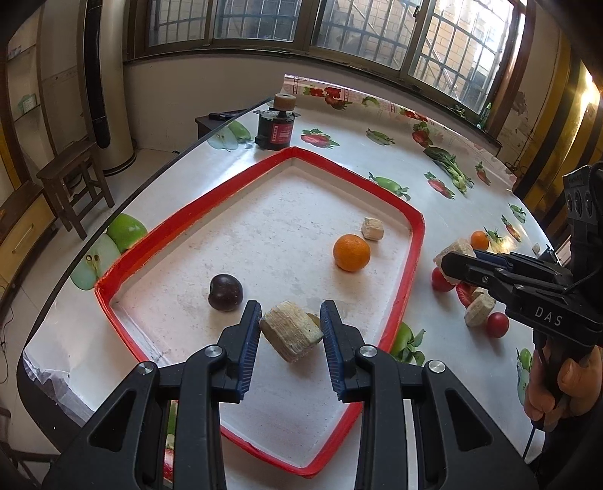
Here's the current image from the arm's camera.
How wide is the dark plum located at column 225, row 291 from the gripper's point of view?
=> A grasp on the dark plum located at column 225, row 291 requires a jaw opening of about 2.6 cm.
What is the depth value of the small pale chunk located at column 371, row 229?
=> In this image, the depth of the small pale chunk located at column 371, row 229 is roughly 23.7 cm.
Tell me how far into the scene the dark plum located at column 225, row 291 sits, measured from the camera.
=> Judging by eye, the dark plum located at column 225, row 291 is 16.1 cm from the camera.
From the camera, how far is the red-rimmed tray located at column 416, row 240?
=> Seen from the camera, the red-rimmed tray located at column 416, row 240 lies at a depth of 24.2 cm.
